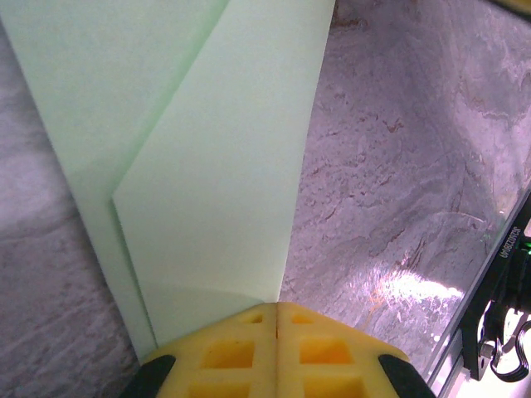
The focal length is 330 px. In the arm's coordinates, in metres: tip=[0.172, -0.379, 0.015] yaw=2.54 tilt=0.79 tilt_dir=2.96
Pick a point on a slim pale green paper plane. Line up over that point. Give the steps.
Slim pale green paper plane: pixel (205, 83)
Spot straight below the gripper: (269, 319)
Offset right in the picture: about -0.020 m
Offset up in the picture: about 0.063 m
Picture right, in the arm's axes = (cos(yaw), sin(yaw)) = (cos(2.54), sin(2.54)) = (-0.824, 0.566)
Picture up, in the arm's axes = (-sin(yaw), cos(yaw)) = (-0.566, -0.824)
Move = offset right * picture right + offset up * picture up = -0.020 * (-0.824, 0.566) + 0.063 * (-0.566, -0.824) = (-0.019, -0.063) m
Target = tip + move = (0.172, -0.379) + (-0.019, -0.063) = (0.153, -0.442) m
Distance to move = sqrt((-0.019)^2 + (-0.063)^2) = 0.066 m
Already lined up (within 0.02 m)? 0.066 >= 0.02, so no
